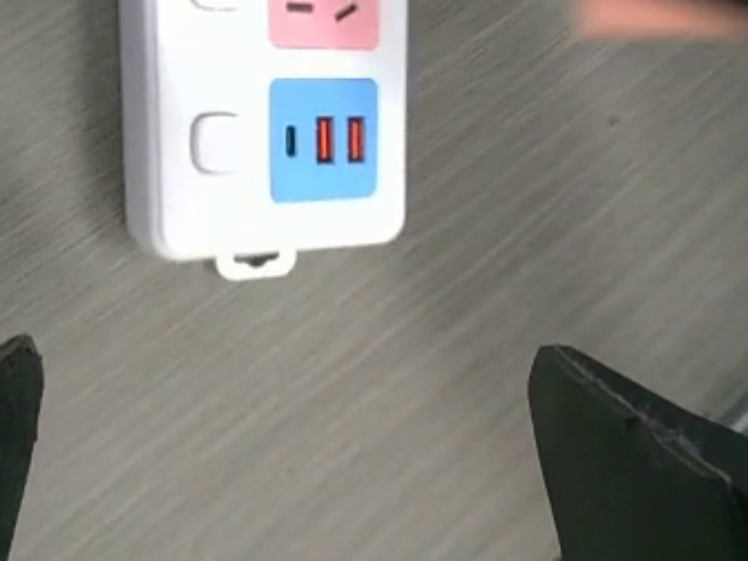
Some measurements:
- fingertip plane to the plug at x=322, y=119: 0.110 m.
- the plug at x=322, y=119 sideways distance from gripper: Right: 0.007 m.
